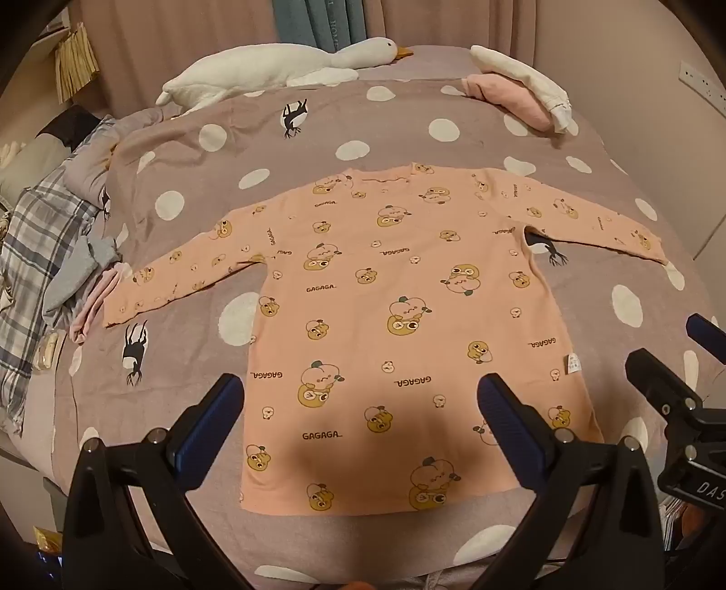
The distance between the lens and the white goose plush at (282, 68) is 526 mm.
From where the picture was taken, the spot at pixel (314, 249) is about 351 mm away.
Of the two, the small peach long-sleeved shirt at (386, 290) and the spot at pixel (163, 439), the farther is the small peach long-sleeved shirt at (386, 290).
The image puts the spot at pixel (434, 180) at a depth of 406 mm.
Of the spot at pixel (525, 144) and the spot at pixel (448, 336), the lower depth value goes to the spot at pixel (448, 336).
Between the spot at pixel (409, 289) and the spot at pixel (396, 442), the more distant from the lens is the spot at pixel (409, 289).
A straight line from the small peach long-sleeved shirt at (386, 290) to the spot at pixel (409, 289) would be 26 mm long.
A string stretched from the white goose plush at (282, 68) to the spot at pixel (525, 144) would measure 628 mm.
